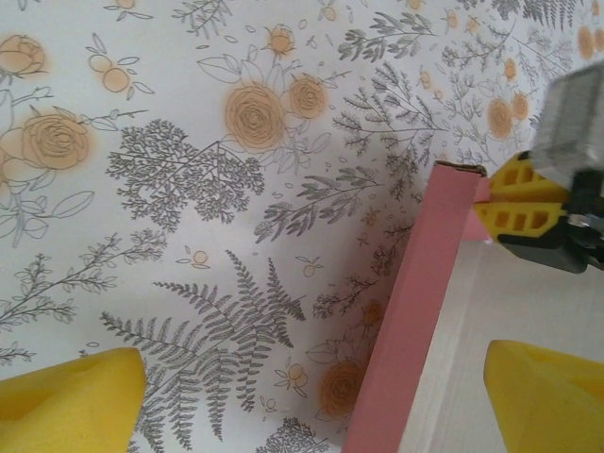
extra depth of the point at 253,54 over the point at 539,363 - 5.9 inches
the point at 190,157 / the point at 192,243 distance - 1.9 inches
measured distance the point at 83,296 to the point at 331,108 - 7.5 inches
3D distance between the point at 539,363 and the point at 236,360 - 7.0 inches
